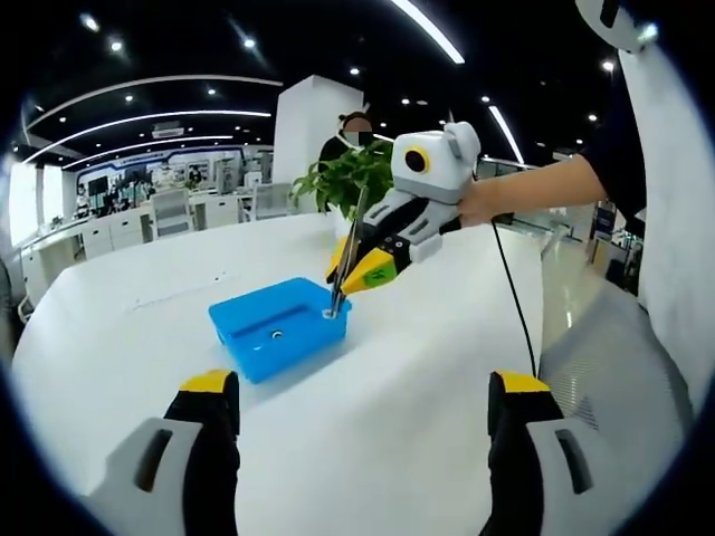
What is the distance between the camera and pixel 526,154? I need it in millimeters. 4025 millimeters
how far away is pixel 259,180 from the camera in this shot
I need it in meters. 3.154 meters
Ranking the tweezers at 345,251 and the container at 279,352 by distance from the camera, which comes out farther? the container
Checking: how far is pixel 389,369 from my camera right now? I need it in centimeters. 26.9 centimeters
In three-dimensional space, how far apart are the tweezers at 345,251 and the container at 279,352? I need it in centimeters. 13.8 centimeters
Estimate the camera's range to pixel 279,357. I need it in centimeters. 24.1 centimeters
